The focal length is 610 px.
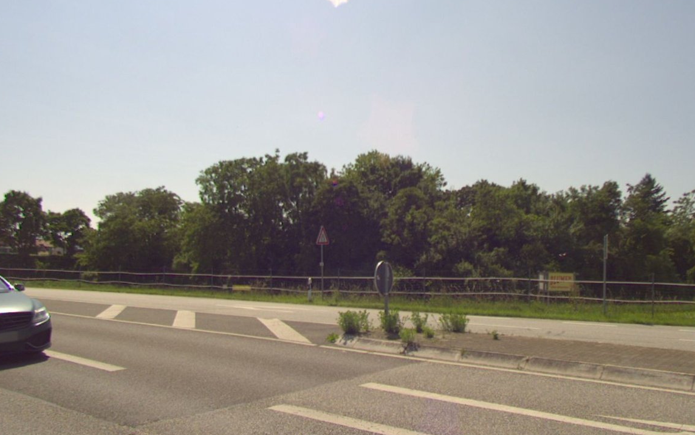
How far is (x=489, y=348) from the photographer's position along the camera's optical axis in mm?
8853

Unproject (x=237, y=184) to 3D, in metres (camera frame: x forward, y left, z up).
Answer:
(63.36, 11.54, 3.32)

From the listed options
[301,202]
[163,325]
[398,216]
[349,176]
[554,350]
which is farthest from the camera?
[349,176]

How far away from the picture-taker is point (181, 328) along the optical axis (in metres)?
12.8

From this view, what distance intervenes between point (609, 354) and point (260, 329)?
7.03 m

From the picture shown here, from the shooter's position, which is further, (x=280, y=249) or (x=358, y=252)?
(x=280, y=249)

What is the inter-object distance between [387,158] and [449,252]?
28.5m

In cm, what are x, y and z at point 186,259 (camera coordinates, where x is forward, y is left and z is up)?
(7916, 2119, -532)

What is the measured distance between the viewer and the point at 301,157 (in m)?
70.3

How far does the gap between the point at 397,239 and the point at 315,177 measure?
1589cm

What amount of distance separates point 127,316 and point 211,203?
53.3m

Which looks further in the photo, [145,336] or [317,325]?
[317,325]

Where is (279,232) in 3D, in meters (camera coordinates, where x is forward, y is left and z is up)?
(66.83, 7.57, -1.59)

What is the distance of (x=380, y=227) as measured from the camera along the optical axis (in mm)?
61488

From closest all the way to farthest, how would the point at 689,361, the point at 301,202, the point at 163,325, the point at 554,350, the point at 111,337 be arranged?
the point at 689,361, the point at 554,350, the point at 111,337, the point at 163,325, the point at 301,202

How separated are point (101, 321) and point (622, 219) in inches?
2530

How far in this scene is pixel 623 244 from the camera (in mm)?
69127

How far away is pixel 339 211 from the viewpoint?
61314 millimetres

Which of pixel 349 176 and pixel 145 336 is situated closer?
pixel 145 336

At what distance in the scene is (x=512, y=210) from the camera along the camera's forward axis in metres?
57.0

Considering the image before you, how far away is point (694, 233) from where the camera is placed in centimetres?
7011

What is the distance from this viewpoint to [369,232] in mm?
61629

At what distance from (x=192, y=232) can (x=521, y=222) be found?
36.0m
